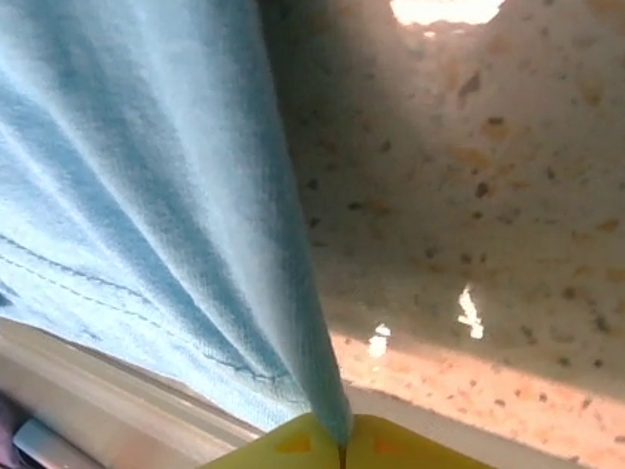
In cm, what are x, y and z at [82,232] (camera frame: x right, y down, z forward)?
(-4.4, 0.0, 11.3)

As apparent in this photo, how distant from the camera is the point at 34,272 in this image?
5.41 inches

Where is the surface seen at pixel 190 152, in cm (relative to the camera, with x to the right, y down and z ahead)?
(-1.6, -1.1, 7.5)

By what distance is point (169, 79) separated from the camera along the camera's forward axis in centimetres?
6.6

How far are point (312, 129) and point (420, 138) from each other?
16mm

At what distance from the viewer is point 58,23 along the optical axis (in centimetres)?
7.4

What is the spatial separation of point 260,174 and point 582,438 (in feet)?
0.235

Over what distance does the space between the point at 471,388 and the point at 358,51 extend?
0.067m

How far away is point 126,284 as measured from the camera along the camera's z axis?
0.118 m

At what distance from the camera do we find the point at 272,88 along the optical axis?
6.6cm

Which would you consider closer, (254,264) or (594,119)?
(594,119)

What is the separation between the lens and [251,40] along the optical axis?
6.2 centimetres

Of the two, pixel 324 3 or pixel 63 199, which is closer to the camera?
pixel 324 3

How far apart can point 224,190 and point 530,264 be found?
40 mm

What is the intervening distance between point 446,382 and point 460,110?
0.204 ft

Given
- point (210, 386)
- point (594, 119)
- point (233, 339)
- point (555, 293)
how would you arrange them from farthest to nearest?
1. point (210, 386)
2. point (233, 339)
3. point (555, 293)
4. point (594, 119)

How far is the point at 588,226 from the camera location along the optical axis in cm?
6.4

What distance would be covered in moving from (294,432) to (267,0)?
0.058 metres

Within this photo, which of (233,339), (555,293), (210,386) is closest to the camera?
(555,293)

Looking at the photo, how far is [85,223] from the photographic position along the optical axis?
0.104 metres

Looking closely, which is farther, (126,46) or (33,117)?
(33,117)

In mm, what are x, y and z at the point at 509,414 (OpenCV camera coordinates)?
(36, 33, 104)

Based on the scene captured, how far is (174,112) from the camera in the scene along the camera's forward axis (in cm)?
7.2
